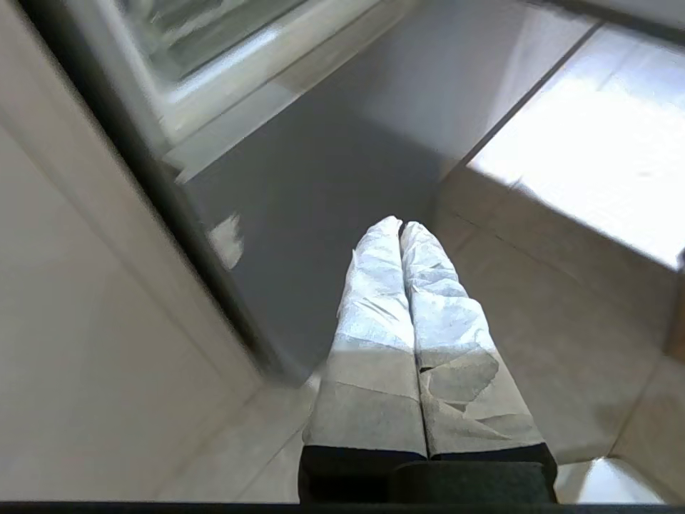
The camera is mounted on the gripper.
**Question:** what's the real distance the surface at (565, 165) to the surface at (280, 385)
I need it in meters. Format: JSON
**Answer:** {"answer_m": 1.13}

**Question:** Q: distance between the surface at (651, 216) and the surface at (582, 370)? I need it in meters. Format: JSON
**Answer:** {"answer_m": 0.57}

**Question:** Where along the depth axis is the surface at (651, 216), counting from the camera? I need it in meters. Format: JSON
**Answer:** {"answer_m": 1.38}

**Question:** Along the viewing direction, how far away is the surface at (609, 232)? I need it in meters. Format: JSON
**Answer:** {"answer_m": 1.37}

**Question:** Please report the distance between the lens and the surface at (658, 318). I need it in meters. Format: JSON
**Answer:** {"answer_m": 1.22}

**Question:** Need depth of the surface at (582, 370) from the camera. I need it in meters. Format: JSON
**Answer:** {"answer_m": 1.17}

**Question:** Is distance camera to the surface at (649, 271) smaller than 0.9 m? Format: JSON
**Answer:** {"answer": false}

**Question:** how far away is the surface at (280, 385) from the camera in this shot
I need it in meters. Format: JSON
**Answer:** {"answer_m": 1.20}

